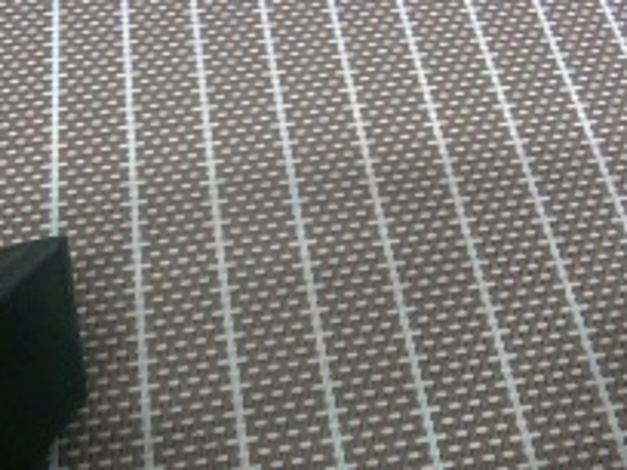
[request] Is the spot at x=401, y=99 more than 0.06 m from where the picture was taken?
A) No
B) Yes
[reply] B
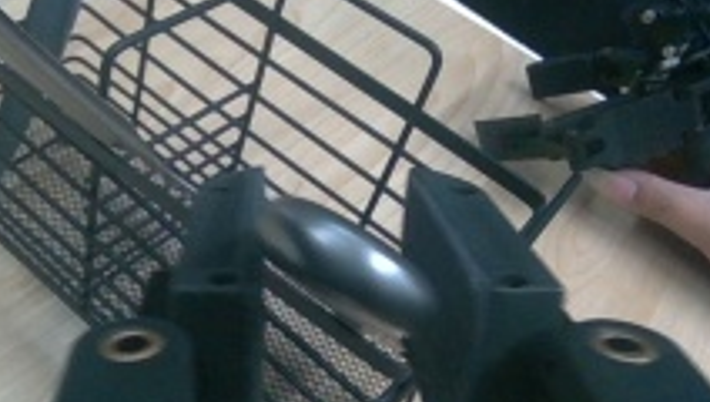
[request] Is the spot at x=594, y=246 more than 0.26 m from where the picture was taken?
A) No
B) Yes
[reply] B
